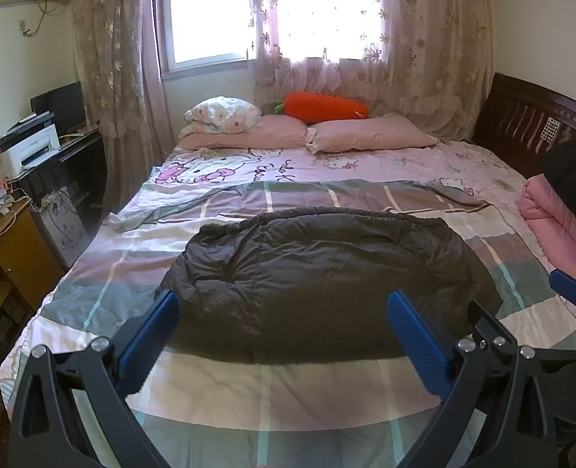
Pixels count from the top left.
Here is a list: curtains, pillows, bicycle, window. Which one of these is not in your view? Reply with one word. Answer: Bicycle
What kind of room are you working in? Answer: I'm in a bedroom, facing a large bed beneath a curtained window.
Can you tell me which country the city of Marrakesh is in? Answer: Marrakesh is in Morocco.
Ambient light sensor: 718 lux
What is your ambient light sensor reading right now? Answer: 718 lux
Please report the distance between the lens and the point at (215, 220). In m, please. Answer: 0.733
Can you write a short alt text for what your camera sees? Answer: Dark puffy item spread on a bed
